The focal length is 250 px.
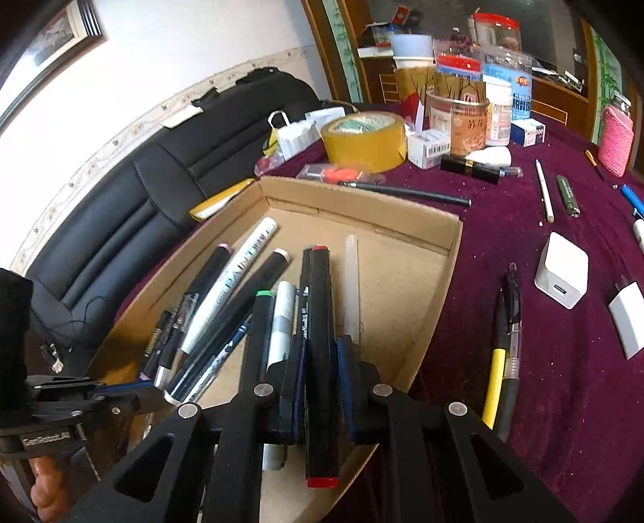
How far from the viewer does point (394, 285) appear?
170mm

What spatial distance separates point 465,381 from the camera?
12.0 centimetres

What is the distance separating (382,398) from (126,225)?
1.071 metres

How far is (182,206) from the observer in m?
0.877

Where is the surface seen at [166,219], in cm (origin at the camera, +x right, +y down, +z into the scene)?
(-61.6, -23.2, 84.4)

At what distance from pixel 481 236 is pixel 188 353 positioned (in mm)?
255

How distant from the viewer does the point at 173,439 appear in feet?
0.168

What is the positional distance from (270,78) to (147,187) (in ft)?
2.771

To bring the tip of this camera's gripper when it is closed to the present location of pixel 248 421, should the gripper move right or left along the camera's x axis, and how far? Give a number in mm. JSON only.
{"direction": "left", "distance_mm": 22}

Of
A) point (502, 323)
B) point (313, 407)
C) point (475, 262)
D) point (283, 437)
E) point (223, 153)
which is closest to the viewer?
point (283, 437)

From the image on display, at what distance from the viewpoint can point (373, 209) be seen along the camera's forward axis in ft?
0.623

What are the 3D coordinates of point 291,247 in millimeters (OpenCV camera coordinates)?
(-24, -27, 217)

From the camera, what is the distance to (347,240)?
203mm

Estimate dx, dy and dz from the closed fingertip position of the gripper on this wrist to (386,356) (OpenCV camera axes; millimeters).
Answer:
(40, 12, 12)

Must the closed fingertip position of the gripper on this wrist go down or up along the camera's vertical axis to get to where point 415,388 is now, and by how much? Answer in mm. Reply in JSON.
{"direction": "down", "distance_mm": 29}

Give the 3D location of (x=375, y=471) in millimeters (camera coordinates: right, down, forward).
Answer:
(31, 106, 101)

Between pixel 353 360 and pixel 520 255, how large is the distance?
0.176 meters

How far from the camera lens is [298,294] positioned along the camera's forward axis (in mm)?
160

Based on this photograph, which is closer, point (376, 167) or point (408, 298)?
point (408, 298)

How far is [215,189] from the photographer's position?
3.102ft

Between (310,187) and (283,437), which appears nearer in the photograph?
(283,437)

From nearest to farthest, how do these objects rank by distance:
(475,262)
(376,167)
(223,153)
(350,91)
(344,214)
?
(475,262), (344,214), (376,167), (223,153), (350,91)

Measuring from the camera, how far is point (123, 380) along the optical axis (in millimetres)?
165

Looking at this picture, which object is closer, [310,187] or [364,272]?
[364,272]

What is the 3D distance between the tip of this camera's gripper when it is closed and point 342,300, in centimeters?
4.9

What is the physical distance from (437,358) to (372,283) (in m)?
0.070

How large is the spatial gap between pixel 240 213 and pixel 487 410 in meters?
0.268
